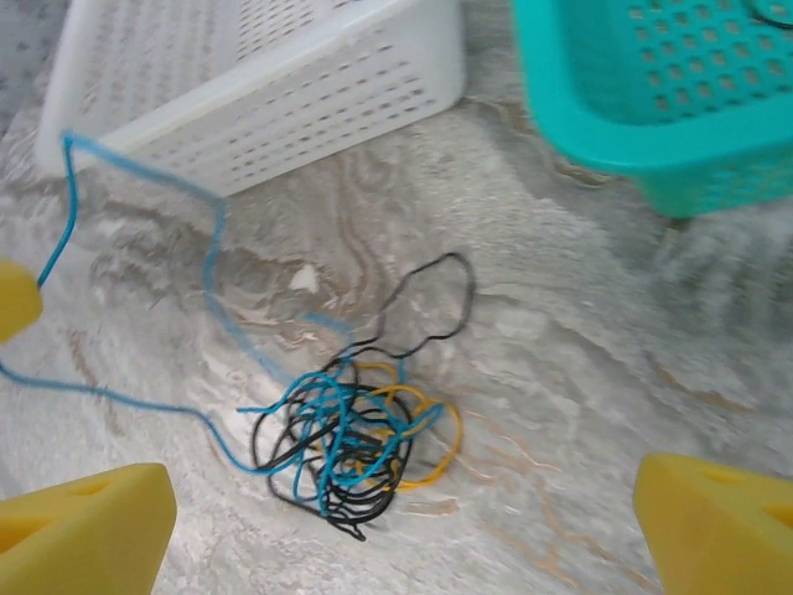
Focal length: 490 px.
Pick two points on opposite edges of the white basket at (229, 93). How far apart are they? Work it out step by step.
Actual size: about 24.2 cm
Edge pixels: (47, 97), (459, 97)
Size in pixels = 459 - 47 = 412 px
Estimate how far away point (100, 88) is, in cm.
30.4
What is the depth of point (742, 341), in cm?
18.5
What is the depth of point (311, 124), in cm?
26.6
